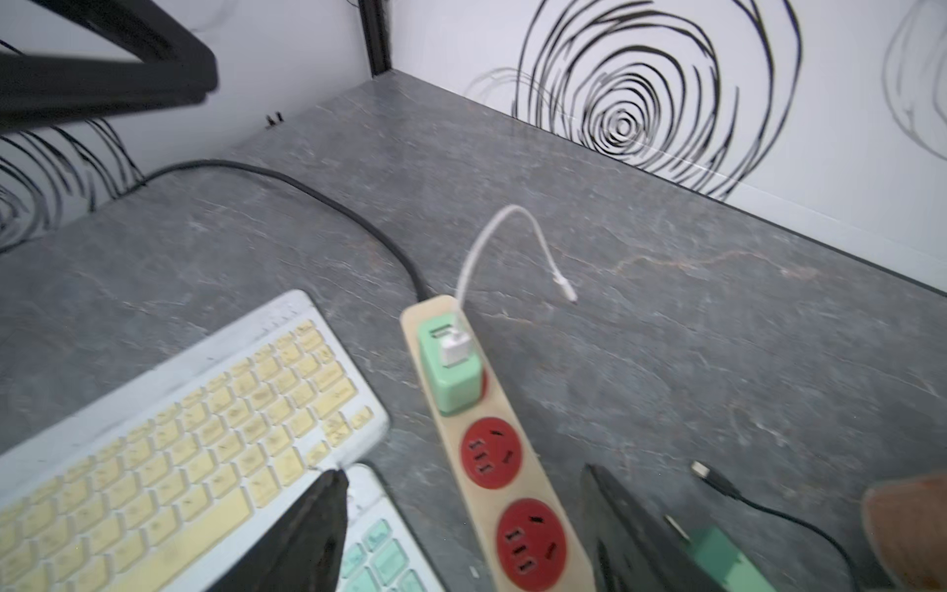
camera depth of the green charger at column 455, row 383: 17.1 cm
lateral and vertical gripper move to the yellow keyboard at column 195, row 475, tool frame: 17.1 cm left, then 10.2 cm down
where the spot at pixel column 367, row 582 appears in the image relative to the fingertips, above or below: below
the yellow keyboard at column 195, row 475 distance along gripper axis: 7.6 cm
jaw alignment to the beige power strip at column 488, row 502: 1.3 cm right, then 8.8 cm down
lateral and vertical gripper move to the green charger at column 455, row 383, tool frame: 0.5 cm left, then 2.7 cm down
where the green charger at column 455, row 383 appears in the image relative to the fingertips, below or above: above
